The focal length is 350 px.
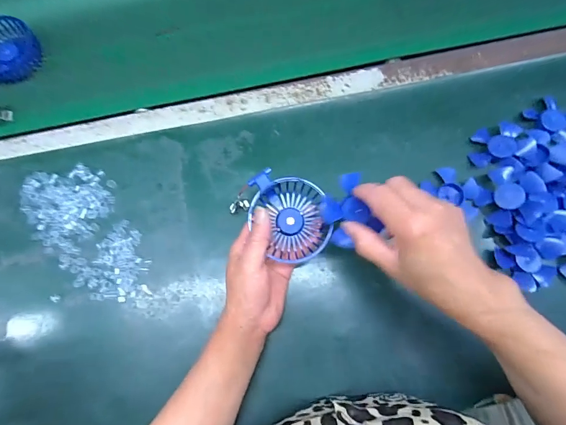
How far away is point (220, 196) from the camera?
44.2 cm

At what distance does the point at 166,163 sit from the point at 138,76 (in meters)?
0.231

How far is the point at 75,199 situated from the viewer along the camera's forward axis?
0.436 metres

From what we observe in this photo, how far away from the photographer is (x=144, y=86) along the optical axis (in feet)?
1.954

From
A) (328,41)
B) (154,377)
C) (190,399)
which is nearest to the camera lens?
(190,399)

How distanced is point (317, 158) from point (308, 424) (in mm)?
302

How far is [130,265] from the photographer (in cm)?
42.3

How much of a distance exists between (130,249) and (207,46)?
0.360 m

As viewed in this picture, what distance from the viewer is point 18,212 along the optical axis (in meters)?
0.438

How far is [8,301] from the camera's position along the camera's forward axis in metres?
0.413

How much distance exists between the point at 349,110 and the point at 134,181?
0.293m

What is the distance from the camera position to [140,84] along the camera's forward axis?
593 millimetres

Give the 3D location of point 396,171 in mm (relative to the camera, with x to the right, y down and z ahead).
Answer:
(143, -51, 446)

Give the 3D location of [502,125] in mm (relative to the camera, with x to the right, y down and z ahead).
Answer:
(279, -110, 449)

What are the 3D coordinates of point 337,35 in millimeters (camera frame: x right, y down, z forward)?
(88, -287, 572)

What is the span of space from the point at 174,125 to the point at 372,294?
0.333 meters

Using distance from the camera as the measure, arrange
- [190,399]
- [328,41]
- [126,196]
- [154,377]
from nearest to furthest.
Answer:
1. [190,399]
2. [154,377]
3. [126,196]
4. [328,41]

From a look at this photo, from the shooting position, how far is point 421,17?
1.795 feet

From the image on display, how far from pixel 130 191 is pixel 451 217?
368 mm

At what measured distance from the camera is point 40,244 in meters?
0.427

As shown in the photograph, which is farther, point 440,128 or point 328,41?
point 328,41

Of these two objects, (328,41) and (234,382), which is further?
(328,41)
